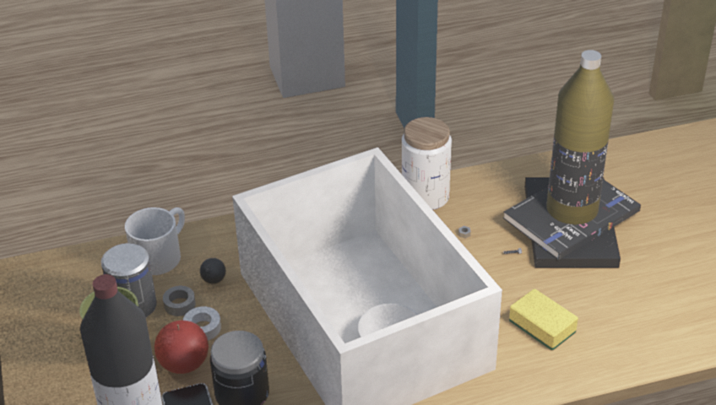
Looking at this photo, is the surface at x=230, y=143 or the bottle at x=580, y=143 farther from where the picture was taken? Tell me briefly.
The surface at x=230, y=143 is further away.
Looking at this photo, is the surface at x=308, y=103 or the jar at x=239, y=369 farther from where the picture was taken? Tell me briefly.
The surface at x=308, y=103 is further away.
Looking at this photo, is the surface at x=8, y=89 or the surface at x=447, y=391 farther from where the picture was taken? Tell me briefly.
The surface at x=8, y=89 is further away.
Looking at this photo, is the surface at x=619, y=115 or the sponge at x=543, y=319 farther from where the picture was taken? Tell me briefly.
The surface at x=619, y=115 is further away.
Please tell me the depth of the surface at x=394, y=321 as seen from the camera. (Unit: metres) Tell me briefly.
1.95 m.
Where along the depth axis is the surface at x=312, y=285, counting from the camera? (Unit: metres) Tell me briefly.
Around 2.03 m.
Estimate the distance that separates the jar at x=239, y=369 and the surface at x=230, y=143. (Unit: metres) Tell me briefly.
I'd say 1.91 m.
